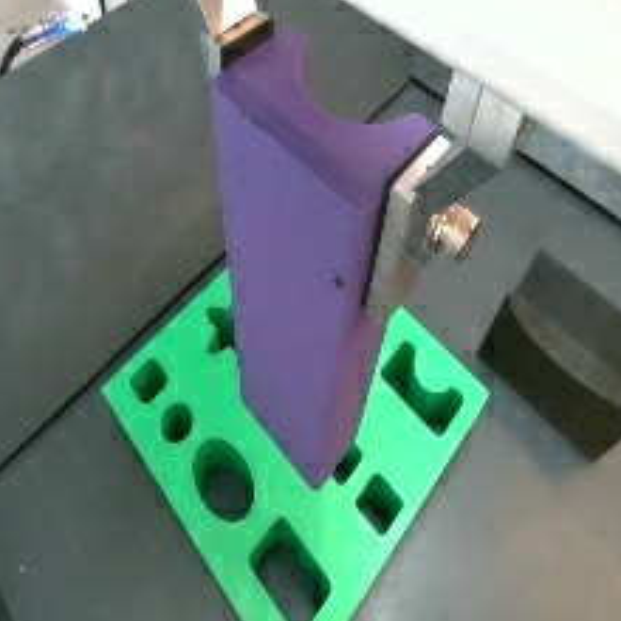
<question>quick q: pixel column 292, row 498 under 21 inches from the cam? Yes or no?</question>
<answer>yes</answer>
<question>Find the distance between pixel column 213, row 399 and the camera. (Unit: inches)</question>
<answer>14.2</answer>
<question>what depth is pixel column 464, row 515 at
(Unit: inches)</question>
<answer>15.0</answer>
<question>From this vantage point, how far off is pixel column 399, row 388 in inches?</question>
<answer>16.7</answer>
